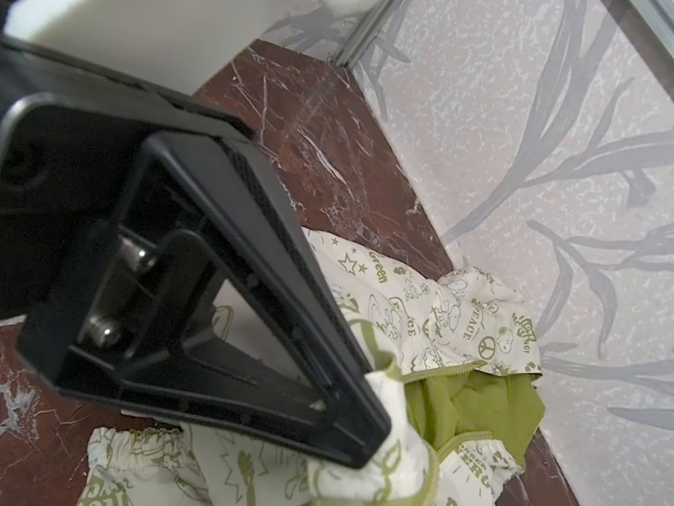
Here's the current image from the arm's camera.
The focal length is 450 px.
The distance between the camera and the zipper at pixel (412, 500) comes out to 0.110 metres.
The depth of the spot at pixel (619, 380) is 0.608 metres.
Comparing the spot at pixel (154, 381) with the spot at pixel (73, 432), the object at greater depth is the spot at pixel (73, 432).
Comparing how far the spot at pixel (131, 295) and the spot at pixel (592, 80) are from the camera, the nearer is the spot at pixel (131, 295).
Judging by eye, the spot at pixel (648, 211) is 0.583 metres from the camera.
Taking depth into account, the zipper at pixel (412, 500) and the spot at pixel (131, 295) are 0.085 metres apart.
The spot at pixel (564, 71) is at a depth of 0.651 metres.
